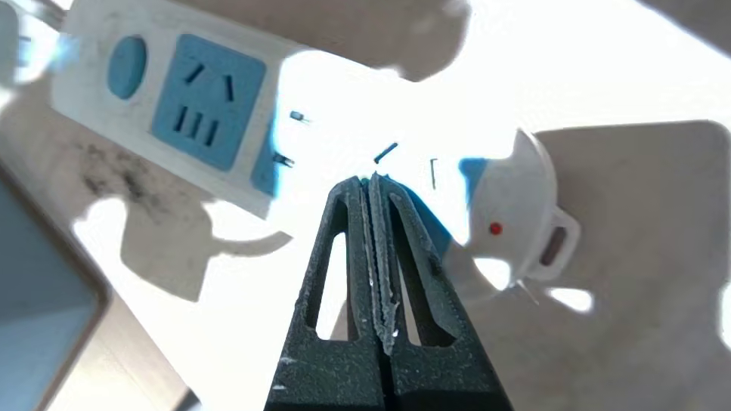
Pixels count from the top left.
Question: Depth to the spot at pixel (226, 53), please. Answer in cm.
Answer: Approx. 14.3 centimeters

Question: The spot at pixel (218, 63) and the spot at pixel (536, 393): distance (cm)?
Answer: Approx. 13.4 centimeters

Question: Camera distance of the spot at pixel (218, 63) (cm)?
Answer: Approx. 14.3 centimeters

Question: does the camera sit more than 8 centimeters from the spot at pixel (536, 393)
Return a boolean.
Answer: True

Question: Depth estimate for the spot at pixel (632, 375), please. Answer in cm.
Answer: Approx. 13.6 centimeters

